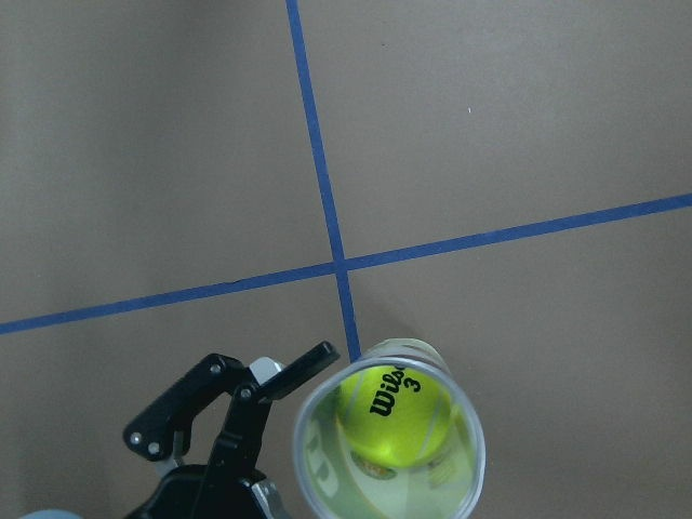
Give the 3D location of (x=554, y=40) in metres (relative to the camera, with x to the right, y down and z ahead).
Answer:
(0.173, -0.181, 0.414)

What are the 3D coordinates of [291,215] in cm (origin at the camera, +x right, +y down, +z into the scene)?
(-4.7, -3.6, 43.2)

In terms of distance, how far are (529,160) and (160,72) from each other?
34.0 cm

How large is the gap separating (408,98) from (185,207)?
0.714 ft

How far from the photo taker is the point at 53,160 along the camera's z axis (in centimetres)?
47.2

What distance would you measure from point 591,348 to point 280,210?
0.904ft

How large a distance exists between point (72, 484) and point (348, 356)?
0.890 ft

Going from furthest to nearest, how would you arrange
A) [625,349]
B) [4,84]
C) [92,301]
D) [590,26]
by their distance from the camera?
[4,84], [92,301], [590,26], [625,349]

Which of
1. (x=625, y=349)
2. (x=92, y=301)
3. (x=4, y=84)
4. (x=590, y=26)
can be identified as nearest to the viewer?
(x=625, y=349)

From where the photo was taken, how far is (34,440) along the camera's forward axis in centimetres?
44.7

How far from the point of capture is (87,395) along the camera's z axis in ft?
1.455

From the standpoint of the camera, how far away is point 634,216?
390mm

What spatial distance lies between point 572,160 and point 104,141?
41.5 centimetres

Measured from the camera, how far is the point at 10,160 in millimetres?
479

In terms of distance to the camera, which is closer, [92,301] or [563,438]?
[563,438]

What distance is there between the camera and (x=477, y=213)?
1.342 feet

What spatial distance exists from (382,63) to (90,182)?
0.288 metres

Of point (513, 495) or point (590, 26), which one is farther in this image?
point (590, 26)

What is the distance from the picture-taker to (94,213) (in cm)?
46.0

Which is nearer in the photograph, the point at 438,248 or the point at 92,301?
the point at 438,248

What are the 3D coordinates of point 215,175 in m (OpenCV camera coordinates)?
(-0.117, -0.073, 0.446)

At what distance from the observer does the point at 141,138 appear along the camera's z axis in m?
0.460

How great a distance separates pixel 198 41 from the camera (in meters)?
0.461
